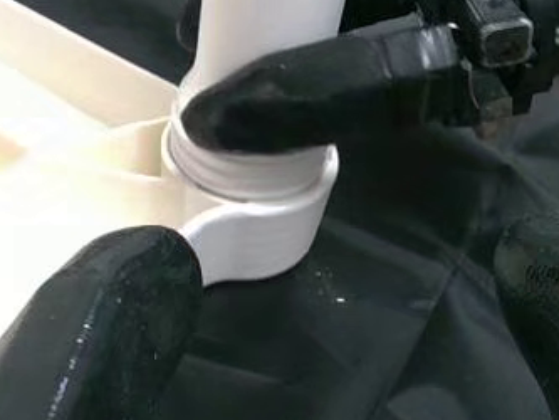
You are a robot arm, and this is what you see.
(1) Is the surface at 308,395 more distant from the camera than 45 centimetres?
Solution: No
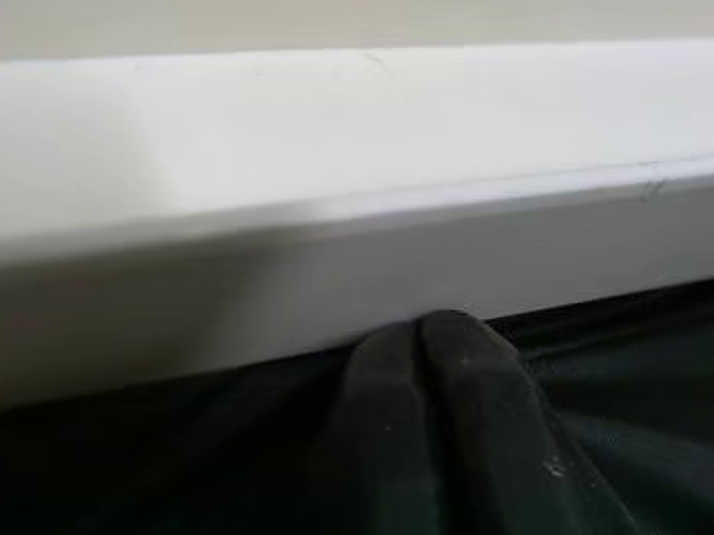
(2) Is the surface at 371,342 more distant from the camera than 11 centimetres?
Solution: No
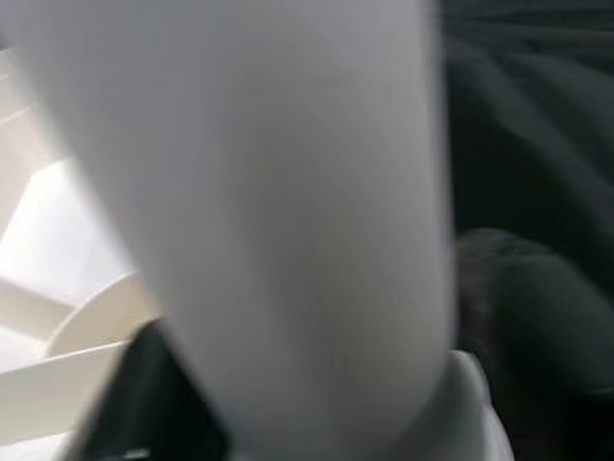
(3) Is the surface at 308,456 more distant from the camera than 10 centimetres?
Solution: No
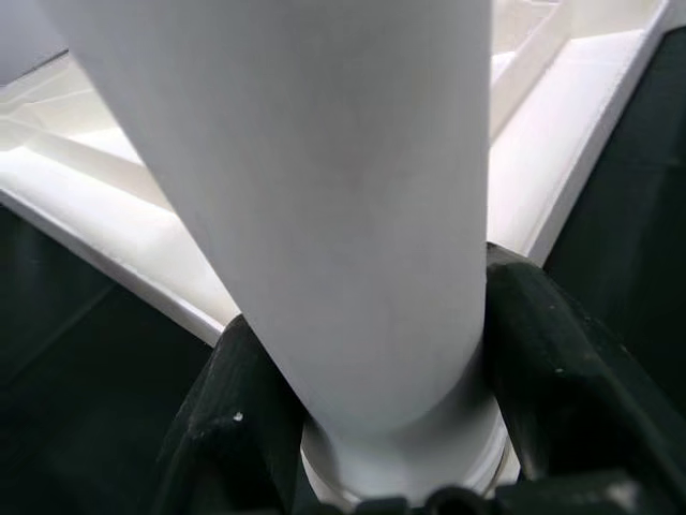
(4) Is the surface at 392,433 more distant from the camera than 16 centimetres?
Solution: No
